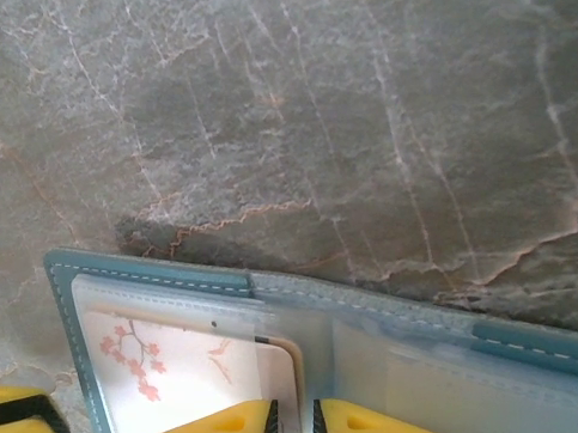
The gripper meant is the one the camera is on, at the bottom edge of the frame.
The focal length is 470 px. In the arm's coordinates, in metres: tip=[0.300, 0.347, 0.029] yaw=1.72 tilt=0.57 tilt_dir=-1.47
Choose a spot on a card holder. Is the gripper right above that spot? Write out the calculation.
Card holder: at (565, 403)
Spot straight below the gripper: (296, 419)
Offset right in the image ~ 0.043 m
Offset up in the image ~ 0.021 m
Image right, in the arm's axes = (cos(yaw), sin(yaw)) = (cos(1.72), sin(1.72)) = (-0.149, 0.989)
Image up, in the arm's axes = (-sin(yaw), cos(yaw)) = (-0.989, -0.149)
Move = offset right * image right + offset up * image up = 0.043 * (-0.149, 0.989) + 0.021 * (-0.989, -0.149) = (-0.027, 0.039) m
Target = tip + move = (0.300, 0.347) + (-0.027, 0.039) = (0.273, 0.386) m
Length of the move = sqrt((-0.027)**2 + 0.039**2) = 0.047 m
Lined up (within 0.02 m)? 0.047 >= 0.02, so no
